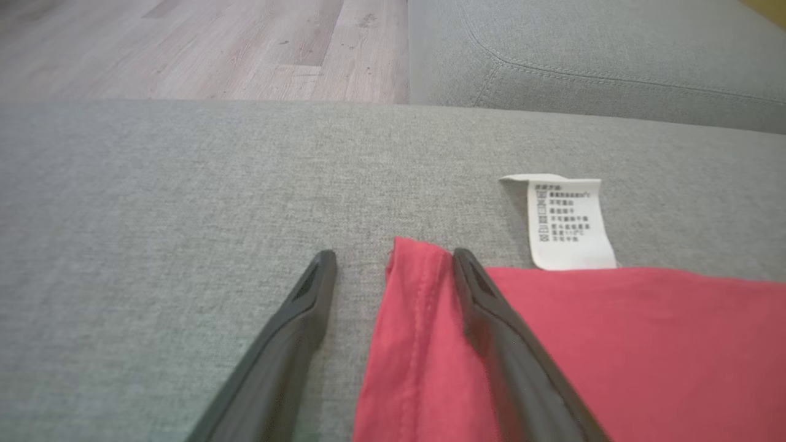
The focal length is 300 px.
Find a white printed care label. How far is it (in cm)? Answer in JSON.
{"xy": [567, 223], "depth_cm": 11.3}
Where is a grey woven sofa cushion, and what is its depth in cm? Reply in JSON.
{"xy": [153, 203], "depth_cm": 11.5}
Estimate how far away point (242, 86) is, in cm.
80.5
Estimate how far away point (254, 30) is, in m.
1.005
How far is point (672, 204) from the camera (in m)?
0.129
